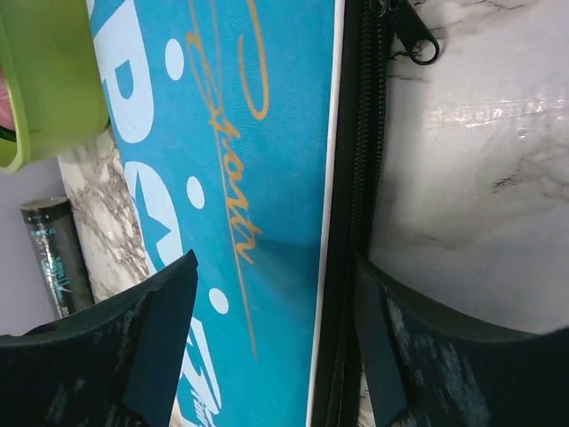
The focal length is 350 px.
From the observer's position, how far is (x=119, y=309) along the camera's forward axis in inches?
3.46

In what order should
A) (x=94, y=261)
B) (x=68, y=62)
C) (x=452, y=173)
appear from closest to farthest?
(x=452, y=173), (x=68, y=62), (x=94, y=261)

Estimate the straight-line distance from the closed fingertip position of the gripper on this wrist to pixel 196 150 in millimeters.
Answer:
72

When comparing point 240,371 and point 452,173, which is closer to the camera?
point 452,173

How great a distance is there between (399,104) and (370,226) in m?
0.046

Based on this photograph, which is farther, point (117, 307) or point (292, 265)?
point (292, 265)

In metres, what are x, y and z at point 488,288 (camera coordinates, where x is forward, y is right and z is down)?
(0.114, 0.067, 0.024)

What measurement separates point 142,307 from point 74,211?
0.575 metres

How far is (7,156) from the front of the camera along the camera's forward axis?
338mm

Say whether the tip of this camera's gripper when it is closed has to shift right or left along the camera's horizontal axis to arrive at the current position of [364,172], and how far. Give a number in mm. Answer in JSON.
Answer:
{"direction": "right", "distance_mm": 34}

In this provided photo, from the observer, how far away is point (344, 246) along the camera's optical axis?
0.442 feet

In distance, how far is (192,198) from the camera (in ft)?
0.633

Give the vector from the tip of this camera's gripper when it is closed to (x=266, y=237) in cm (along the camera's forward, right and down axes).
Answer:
(0.7, -0.3, -1.0)

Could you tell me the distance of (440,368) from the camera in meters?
0.062

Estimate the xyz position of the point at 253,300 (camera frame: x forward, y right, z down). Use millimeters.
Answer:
(176, -17, 43)

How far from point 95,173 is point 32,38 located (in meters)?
0.198

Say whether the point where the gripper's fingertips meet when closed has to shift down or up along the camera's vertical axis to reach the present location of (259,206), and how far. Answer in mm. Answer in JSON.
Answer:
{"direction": "up", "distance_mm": 23}

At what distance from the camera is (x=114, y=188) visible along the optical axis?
15.02 inches

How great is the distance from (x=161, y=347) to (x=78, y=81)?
26.7 centimetres

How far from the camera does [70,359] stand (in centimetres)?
6.3

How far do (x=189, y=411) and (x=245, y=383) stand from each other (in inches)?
4.74

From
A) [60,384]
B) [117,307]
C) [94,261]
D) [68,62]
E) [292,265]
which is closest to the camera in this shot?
[60,384]

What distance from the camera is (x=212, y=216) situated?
183 mm

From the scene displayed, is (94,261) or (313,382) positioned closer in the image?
(313,382)

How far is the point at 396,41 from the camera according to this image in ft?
0.378

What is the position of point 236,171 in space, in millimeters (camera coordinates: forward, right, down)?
(158, -23, -20)

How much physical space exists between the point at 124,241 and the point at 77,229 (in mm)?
248
